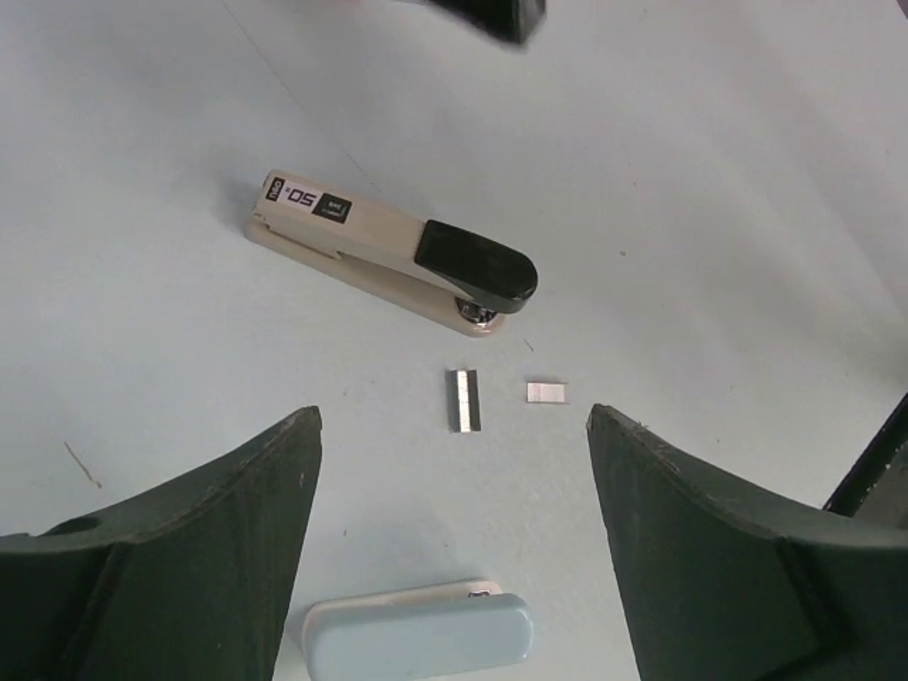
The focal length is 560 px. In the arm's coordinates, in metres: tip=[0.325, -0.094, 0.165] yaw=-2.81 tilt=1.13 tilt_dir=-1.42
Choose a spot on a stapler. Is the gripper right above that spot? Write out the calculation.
Stapler: at (433, 268)
Spot straight below the gripper: (347, 437)
Offset right in the picture ~ 0.030 m
Offset up in the picture ~ 0.080 m
Picture right, in the arm's axes = (cos(yaw), sin(yaw)) = (cos(-2.81), sin(-2.81)) = (-0.946, -0.326)
Picture up, in the arm's axes = (-sin(yaw), cos(yaw)) = (0.326, -0.946)
Move = offset right * picture right + offset up * picture up = 0.030 * (-0.946, -0.326) + 0.080 * (0.326, -0.946) = (-0.002, -0.085) m
New position = tip + move = (0.325, -0.094) + (-0.002, -0.085) = (0.323, -0.179) m
Length of the move = sqrt((-0.002)**2 + (-0.085)**2) = 0.085 m
Lined up (within 0.02 m)? 0.085 >= 0.02, so no
